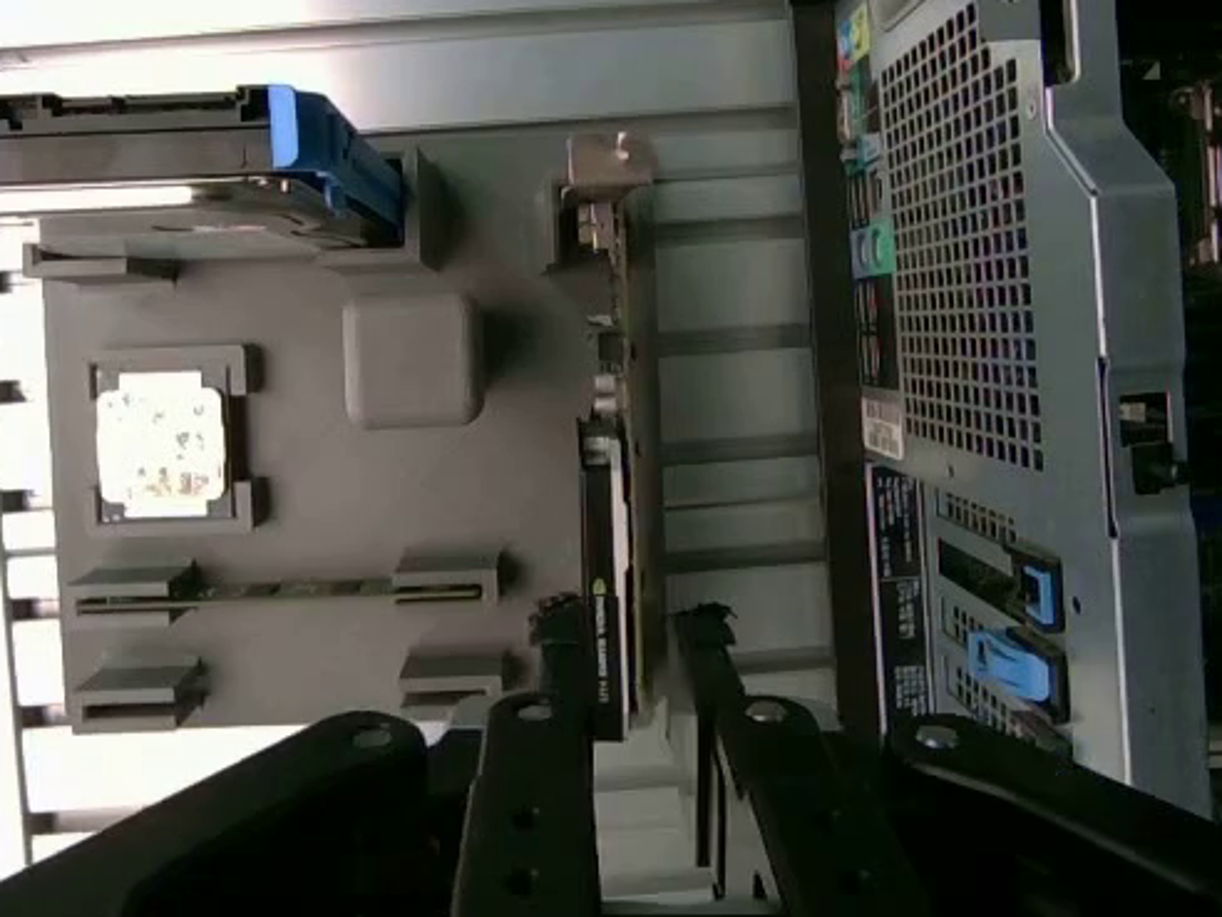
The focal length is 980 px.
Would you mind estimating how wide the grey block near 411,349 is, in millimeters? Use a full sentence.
The physical width of the grey block near 411,349 comes out to 29 mm.
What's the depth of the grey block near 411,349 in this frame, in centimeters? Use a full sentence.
The camera is separated from the grey block near 411,349 by 21.0 cm.
